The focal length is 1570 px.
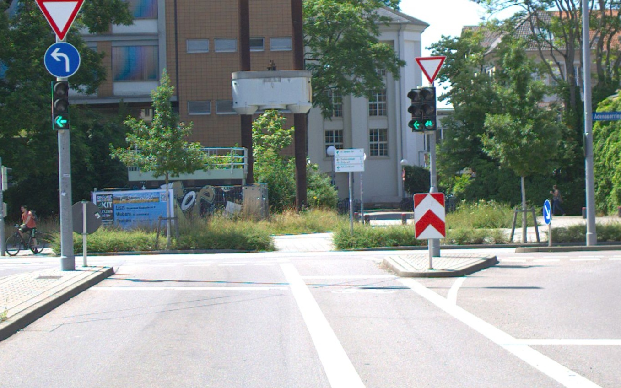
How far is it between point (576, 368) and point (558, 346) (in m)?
1.79

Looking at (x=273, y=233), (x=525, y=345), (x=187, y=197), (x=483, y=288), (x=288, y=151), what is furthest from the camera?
(x=288, y=151)

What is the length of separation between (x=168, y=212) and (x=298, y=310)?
44.3 meters

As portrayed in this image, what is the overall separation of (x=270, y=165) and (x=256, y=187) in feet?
37.0

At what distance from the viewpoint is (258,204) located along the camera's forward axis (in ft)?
213

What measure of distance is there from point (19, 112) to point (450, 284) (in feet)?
141

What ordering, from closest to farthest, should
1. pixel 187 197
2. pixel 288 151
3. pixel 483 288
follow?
1. pixel 483 288
2. pixel 187 197
3. pixel 288 151

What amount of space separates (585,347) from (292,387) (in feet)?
14.1

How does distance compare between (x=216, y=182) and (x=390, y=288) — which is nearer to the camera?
(x=390, y=288)

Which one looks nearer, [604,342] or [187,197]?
[604,342]

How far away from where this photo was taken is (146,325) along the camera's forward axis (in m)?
17.4

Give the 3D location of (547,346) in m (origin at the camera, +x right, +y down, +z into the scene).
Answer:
(2.29, 1.46, 15.25)

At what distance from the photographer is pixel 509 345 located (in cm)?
1537

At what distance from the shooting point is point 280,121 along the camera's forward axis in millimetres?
79522

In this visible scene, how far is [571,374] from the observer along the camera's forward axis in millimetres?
13097

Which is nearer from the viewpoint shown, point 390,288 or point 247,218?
point 390,288

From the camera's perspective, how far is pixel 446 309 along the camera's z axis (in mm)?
19911

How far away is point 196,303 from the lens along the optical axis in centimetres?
2045

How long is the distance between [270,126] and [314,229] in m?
17.8

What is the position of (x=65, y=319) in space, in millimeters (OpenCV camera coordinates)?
(-2791, 1420, 17787)

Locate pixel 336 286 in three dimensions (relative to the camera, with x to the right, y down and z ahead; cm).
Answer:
(40, 142, 2429)

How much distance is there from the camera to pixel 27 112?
213 feet

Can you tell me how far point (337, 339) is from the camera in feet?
52.3
